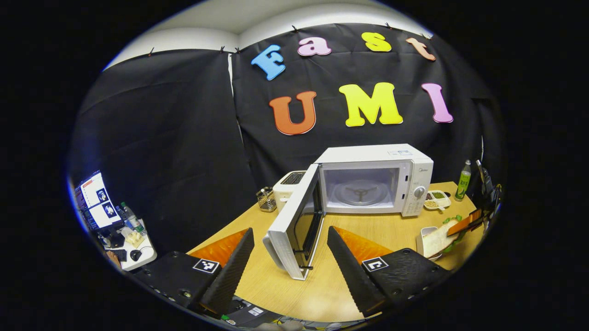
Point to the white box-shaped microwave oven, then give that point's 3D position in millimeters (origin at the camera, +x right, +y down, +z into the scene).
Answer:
[375,181], at (377, 71, 594)

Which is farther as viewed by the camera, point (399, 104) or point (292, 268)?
point (399, 104)

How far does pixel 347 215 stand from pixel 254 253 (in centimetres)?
38.3

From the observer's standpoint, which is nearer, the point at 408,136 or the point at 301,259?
the point at 301,259

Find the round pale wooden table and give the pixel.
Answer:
(395, 230)

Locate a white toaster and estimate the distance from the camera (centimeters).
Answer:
(287, 186), 53.8 centimeters

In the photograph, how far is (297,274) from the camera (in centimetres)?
25.1

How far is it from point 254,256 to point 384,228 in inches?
17.64

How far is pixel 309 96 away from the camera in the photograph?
78.0 centimetres

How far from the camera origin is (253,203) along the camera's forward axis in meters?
1.06

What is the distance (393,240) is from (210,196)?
3.196ft

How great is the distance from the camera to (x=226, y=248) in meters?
0.10

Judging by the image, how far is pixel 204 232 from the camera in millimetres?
774

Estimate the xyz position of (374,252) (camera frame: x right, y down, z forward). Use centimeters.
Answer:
(6.2, 7.2, 8.1)

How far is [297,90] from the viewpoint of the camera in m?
0.79

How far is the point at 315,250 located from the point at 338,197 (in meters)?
0.29

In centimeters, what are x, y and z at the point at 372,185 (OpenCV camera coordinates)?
(36.1, 8.7, 59.3)

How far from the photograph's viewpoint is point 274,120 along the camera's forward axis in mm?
900

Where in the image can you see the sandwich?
[437,239]

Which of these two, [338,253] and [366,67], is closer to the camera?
[338,253]

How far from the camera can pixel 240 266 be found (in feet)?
0.29
